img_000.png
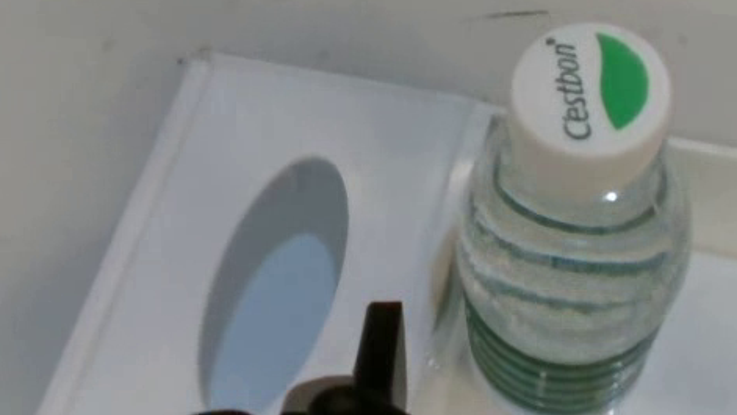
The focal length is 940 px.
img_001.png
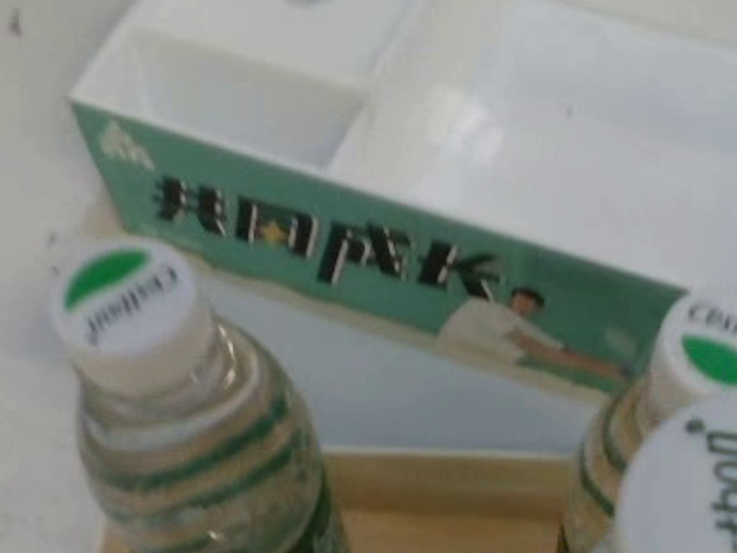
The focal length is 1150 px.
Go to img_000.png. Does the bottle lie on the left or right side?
right
